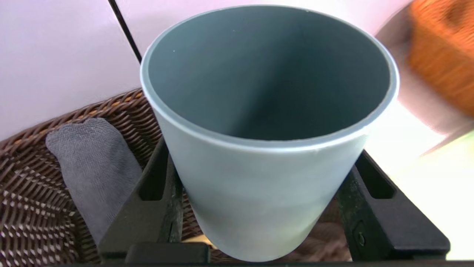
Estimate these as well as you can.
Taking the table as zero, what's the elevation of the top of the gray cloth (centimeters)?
10.8 centimeters
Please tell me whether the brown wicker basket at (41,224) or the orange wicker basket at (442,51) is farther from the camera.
The orange wicker basket
